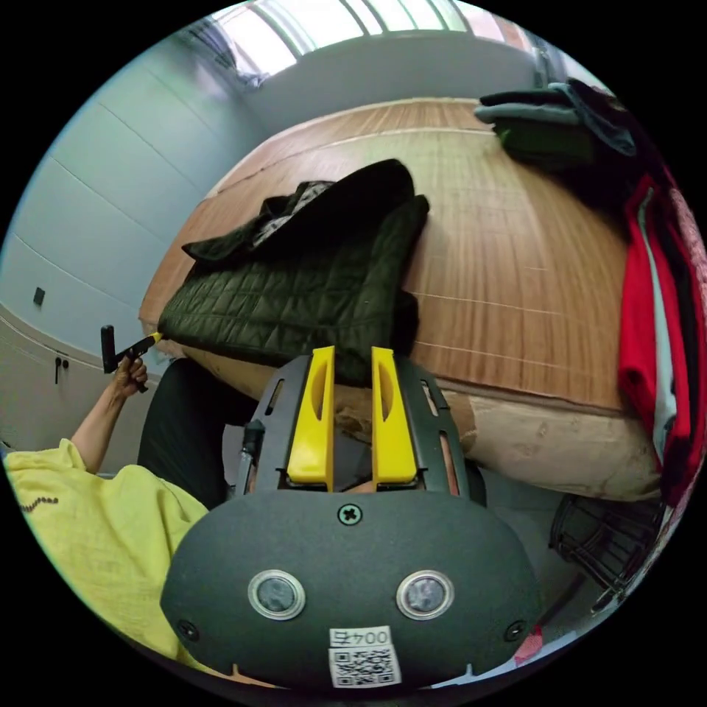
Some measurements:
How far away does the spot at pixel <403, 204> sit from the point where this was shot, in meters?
around 0.287m

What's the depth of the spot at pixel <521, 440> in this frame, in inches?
around 7.8in

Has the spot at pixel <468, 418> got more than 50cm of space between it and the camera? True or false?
false

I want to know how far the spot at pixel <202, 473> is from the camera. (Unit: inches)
around 15.3in

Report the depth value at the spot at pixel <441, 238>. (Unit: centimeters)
around 31.0cm

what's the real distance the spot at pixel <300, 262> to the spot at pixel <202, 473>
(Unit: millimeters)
around 557mm

